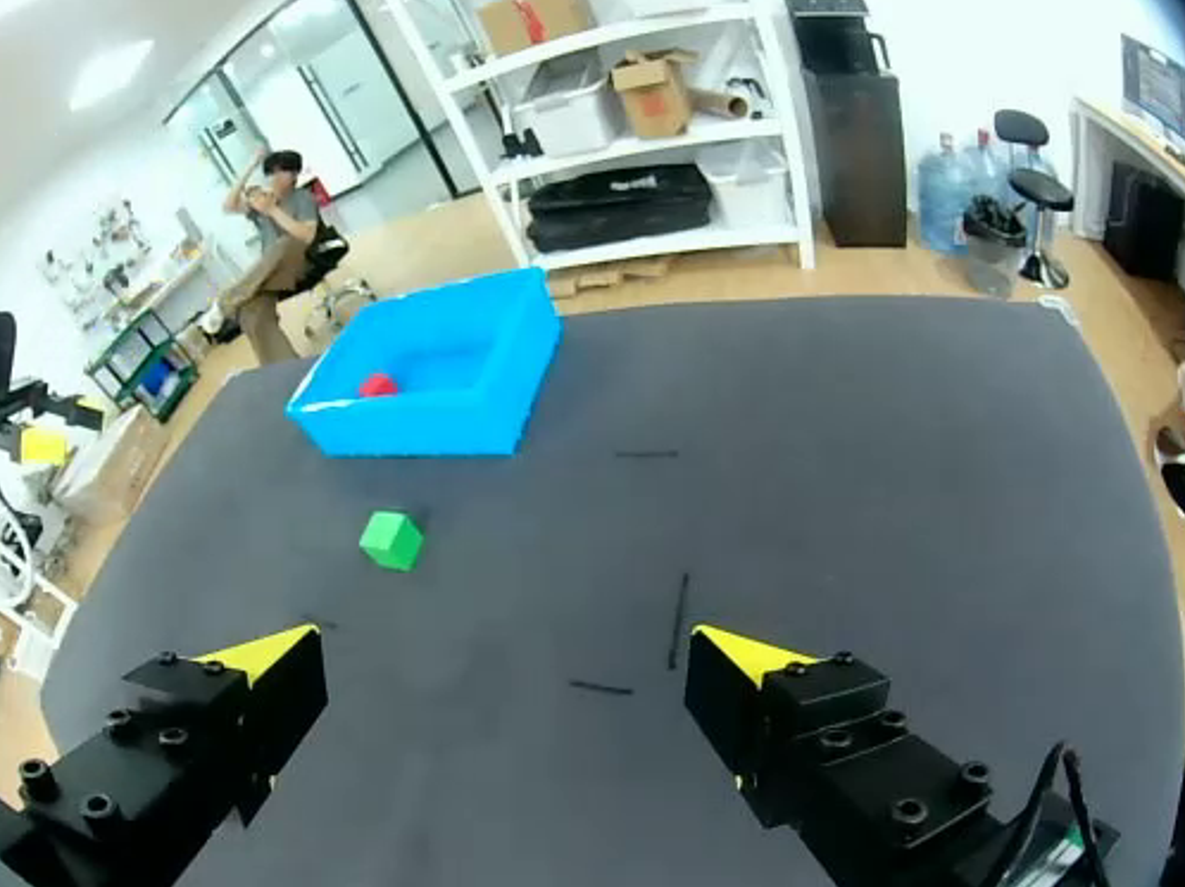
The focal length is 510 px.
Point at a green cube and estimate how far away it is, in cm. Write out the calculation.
Position in the image: (393, 538)
Opposite edges: (368, 529), (420, 552)
Apparent size = sqrt((420 - 368)**2 + (552 - 529)**2) = 57 px
Physical size ~ 4.2 cm
Distance from the camera = focal length * physical size / apparent size = 510 * 4.2 / 57 = 37.6 cm
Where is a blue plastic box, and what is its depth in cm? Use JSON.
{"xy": [467, 348], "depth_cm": 51.8}
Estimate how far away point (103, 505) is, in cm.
231.5
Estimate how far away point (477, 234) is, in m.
2.70
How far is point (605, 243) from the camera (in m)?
1.76
